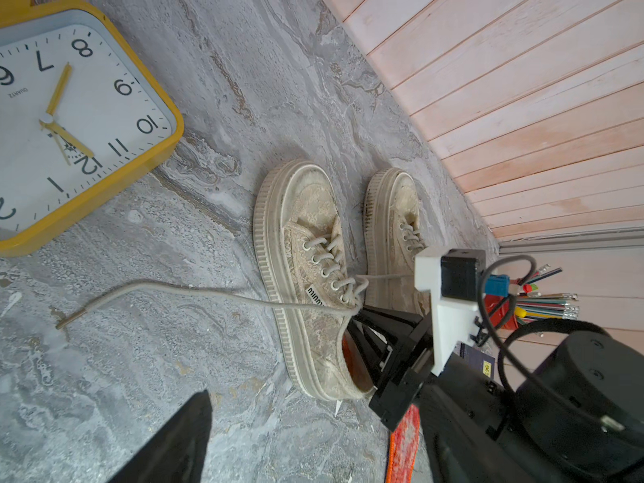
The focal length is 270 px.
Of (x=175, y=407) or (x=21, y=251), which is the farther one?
(x=175, y=407)

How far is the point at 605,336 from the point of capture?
0.186m

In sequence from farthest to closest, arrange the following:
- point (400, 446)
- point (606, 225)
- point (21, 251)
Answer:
1. point (606, 225)
2. point (400, 446)
3. point (21, 251)

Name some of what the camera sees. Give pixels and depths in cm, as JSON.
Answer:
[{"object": "yellow clock", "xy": [41, 122], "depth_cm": 16.6}, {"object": "insole", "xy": [348, 362], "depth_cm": 27.0}]

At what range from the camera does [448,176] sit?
0.610m

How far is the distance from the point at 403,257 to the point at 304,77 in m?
0.258

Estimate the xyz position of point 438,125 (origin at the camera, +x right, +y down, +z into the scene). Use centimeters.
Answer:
(23.8, -22.2, 56.6)

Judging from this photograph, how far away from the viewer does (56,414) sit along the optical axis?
177 mm

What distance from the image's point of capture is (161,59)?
0.800 feet

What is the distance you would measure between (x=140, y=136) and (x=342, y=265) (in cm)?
20.1

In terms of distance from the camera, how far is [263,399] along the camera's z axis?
0.276m

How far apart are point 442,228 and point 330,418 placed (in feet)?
1.354

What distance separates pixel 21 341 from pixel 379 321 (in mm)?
264

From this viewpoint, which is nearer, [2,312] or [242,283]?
[2,312]

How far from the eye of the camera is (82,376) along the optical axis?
0.615ft

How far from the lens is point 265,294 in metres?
0.288

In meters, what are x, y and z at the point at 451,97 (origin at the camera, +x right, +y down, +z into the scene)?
(0.238, -0.247, 0.509)

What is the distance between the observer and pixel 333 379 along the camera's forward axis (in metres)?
0.252
